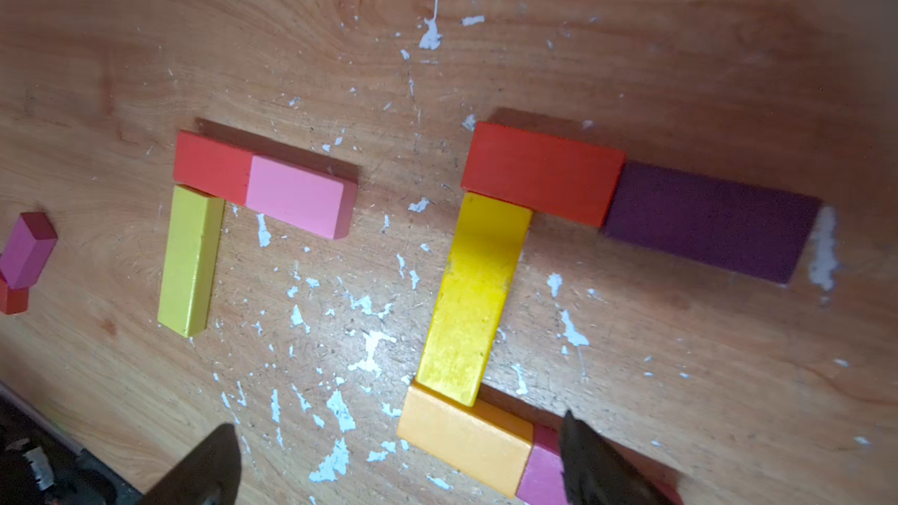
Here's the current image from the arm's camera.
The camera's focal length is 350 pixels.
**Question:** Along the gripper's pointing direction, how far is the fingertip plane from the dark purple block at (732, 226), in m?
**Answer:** Around 0.053 metres.

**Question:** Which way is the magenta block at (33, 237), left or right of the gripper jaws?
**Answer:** Left.

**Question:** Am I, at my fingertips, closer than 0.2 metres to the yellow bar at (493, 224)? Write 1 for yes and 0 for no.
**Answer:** 1

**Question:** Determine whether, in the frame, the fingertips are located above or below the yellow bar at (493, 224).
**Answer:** Below.

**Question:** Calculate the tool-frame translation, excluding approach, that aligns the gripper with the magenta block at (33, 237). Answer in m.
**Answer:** Left 0.298 metres, down 0.038 metres.

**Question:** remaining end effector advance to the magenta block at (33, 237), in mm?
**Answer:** Around 191 millimetres.

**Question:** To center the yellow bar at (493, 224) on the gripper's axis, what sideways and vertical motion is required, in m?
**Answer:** Right 0.040 metres, up 0.024 metres.

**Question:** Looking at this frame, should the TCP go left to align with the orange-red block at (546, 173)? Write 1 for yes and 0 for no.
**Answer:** 0

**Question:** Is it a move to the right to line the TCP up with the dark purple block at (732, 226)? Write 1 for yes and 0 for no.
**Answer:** 1

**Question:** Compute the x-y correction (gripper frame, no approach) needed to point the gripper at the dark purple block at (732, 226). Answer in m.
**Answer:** Right 0.117 metres, up 0.036 metres.

